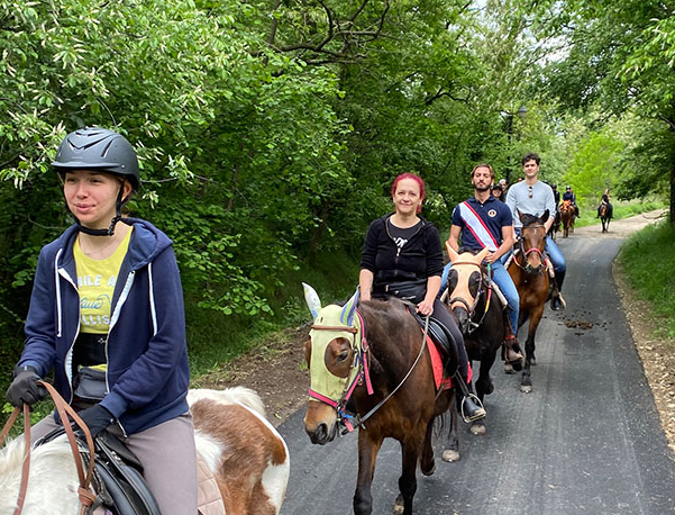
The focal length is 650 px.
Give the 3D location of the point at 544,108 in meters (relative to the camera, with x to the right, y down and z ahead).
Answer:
(6.17, -4.39, 19.19)

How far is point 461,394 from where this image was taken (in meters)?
6.00

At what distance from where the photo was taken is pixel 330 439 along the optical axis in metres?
3.87

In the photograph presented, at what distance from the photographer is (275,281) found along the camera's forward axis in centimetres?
1195

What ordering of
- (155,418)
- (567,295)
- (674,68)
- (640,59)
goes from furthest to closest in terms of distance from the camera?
(567,295), (674,68), (640,59), (155,418)

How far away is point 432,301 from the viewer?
17.1 feet

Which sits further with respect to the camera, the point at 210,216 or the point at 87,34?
the point at 210,216

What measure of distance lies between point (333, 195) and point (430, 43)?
405 cm

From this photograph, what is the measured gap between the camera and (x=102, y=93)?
5151mm

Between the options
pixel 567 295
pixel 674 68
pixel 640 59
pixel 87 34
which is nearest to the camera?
pixel 87 34

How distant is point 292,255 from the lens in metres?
10.7

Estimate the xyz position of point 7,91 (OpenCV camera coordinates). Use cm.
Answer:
(-239, -119, 512)

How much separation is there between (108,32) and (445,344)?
3864 millimetres

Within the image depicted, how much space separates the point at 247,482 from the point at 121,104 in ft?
14.9

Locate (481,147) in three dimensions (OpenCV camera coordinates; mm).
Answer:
(4106, -3069, 18366)

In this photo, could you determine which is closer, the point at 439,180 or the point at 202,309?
the point at 202,309

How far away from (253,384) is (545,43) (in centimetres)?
1127

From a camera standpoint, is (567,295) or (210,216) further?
(567,295)

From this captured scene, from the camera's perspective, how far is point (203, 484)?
108 inches

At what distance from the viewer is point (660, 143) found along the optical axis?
19.4m

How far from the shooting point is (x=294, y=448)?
6.43 m

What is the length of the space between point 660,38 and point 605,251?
59.5ft

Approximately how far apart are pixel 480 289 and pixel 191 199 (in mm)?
3871
